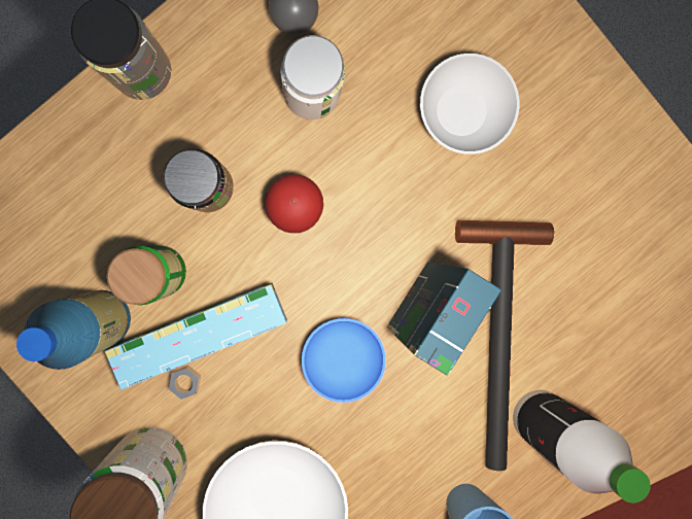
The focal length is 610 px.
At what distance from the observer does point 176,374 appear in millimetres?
698

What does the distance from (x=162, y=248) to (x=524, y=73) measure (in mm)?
472

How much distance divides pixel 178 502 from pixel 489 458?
14.73 inches

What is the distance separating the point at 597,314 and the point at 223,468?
47.8 cm

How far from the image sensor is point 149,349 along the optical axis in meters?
0.68

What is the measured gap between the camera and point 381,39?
721 millimetres

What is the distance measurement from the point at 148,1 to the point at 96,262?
45.95 inches

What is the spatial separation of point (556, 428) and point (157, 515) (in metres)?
0.41

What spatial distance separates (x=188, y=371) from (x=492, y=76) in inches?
19.31

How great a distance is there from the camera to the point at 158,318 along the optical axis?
71.1 centimetres

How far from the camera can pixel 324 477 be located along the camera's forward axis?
70.9 cm

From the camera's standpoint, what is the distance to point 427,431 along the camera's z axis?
2.425 feet

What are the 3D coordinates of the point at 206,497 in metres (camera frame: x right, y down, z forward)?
(-0.154, 0.263, 0.664)

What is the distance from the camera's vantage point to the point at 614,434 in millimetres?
598

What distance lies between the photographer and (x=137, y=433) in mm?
688

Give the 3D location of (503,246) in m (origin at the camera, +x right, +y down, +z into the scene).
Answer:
(0.182, -0.015, 0.714)

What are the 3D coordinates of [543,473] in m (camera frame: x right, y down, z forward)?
(0.240, 0.261, 0.751)

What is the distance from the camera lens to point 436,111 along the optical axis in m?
0.72

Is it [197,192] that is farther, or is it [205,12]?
[205,12]
